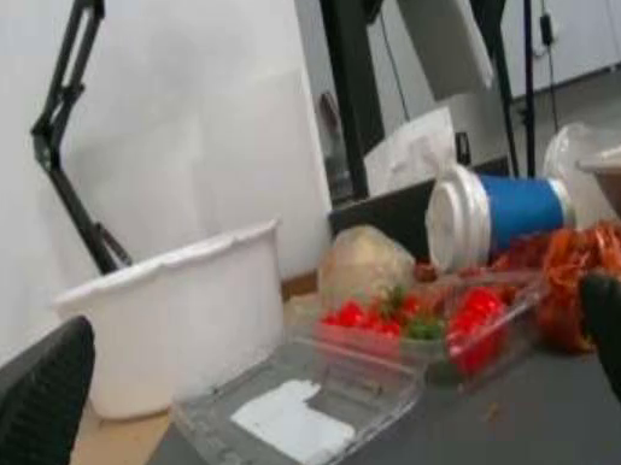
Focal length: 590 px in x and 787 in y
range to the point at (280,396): 41.7 cm.
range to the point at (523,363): 36.3 cm.
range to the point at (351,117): 103.9 cm.
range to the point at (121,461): 41.3 cm.
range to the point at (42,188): 88.8 cm.
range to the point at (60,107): 74.5 cm.
